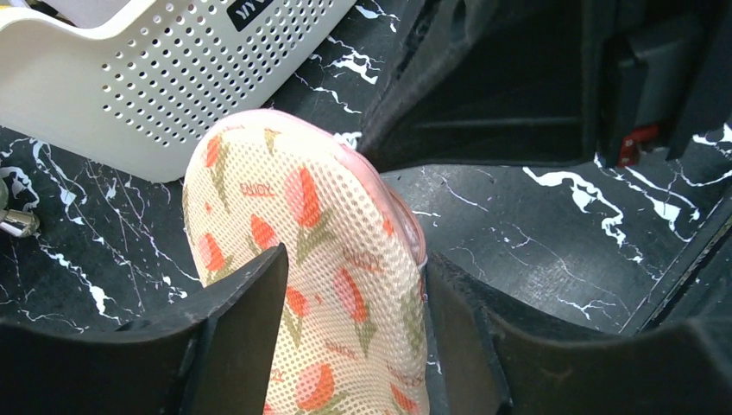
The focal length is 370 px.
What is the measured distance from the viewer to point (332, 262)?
151 millimetres

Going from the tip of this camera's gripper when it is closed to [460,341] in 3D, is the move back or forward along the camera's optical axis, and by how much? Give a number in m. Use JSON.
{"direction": "back", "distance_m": 0.052}

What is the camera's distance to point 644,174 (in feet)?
0.966

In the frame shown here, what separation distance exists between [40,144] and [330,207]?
408 millimetres

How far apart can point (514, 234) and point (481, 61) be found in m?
0.232

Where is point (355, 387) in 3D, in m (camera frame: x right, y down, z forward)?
(-0.002, 0.082, 0.172)

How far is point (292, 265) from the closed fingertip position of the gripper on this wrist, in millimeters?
37

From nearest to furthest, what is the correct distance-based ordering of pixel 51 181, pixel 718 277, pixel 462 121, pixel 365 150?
pixel 462 121 < pixel 365 150 < pixel 718 277 < pixel 51 181

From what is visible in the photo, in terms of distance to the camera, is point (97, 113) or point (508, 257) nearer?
point (97, 113)

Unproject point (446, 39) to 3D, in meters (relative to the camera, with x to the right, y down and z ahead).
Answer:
(0.020, -0.038, 0.083)

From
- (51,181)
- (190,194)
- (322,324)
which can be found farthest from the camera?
(51,181)

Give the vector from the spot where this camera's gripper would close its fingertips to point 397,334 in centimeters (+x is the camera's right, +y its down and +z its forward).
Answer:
(1.6, 2.6, -1.2)

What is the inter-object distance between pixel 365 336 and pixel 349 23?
0.315 meters

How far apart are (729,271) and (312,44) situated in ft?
1.241

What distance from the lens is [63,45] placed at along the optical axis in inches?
7.29

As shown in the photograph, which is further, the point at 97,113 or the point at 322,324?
the point at 97,113

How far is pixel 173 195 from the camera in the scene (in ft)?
1.142

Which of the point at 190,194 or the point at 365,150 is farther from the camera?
the point at 190,194

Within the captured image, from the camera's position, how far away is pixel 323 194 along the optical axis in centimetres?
14.1

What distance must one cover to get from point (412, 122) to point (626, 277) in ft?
0.851

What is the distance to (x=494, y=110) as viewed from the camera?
0.354 ft

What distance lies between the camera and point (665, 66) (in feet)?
0.240

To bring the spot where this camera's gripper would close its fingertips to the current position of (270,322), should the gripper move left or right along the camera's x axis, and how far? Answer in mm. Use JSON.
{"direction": "left", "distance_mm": 28}

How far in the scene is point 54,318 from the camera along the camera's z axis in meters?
0.337

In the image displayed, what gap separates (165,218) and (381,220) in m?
0.285

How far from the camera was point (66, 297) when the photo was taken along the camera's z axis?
1.115 feet

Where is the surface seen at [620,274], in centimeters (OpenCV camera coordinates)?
(19.9, 4.8, 28.1)
